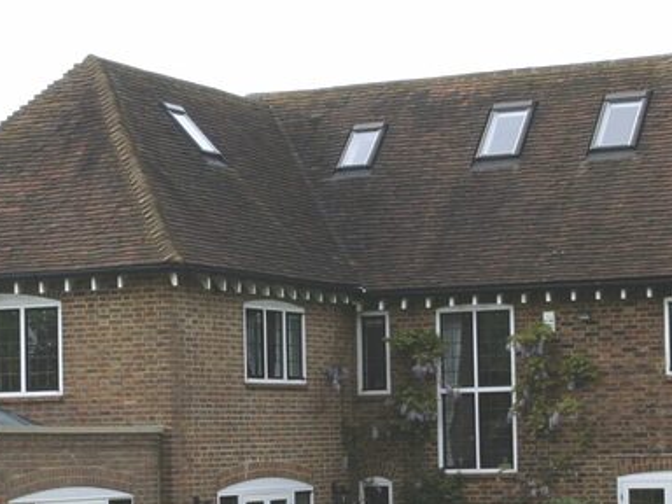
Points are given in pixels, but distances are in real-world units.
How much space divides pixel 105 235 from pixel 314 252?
3.97 m

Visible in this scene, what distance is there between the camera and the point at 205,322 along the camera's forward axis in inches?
894

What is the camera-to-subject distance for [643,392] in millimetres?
24479

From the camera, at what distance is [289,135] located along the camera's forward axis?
97.2 feet

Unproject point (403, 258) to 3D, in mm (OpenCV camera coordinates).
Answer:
(957, 91, 26241)

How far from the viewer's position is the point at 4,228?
23625 mm

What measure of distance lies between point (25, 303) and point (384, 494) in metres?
6.21

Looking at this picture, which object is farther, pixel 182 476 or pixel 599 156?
pixel 599 156

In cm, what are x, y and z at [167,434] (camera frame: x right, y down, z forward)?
(-203, 220, 2193)

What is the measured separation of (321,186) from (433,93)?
248 cm

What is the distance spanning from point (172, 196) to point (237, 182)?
93.4 inches

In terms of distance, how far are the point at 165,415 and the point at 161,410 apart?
78mm

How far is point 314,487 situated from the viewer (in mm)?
24974

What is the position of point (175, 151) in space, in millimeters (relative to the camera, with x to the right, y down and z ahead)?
(-2206, -1381, 25350)

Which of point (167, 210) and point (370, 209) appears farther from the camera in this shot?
point (370, 209)

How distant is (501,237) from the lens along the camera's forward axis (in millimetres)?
25891

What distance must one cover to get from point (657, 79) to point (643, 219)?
3306mm

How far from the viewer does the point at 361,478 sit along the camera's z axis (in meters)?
25.9

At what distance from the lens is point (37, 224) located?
76.9ft

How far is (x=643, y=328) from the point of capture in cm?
2458
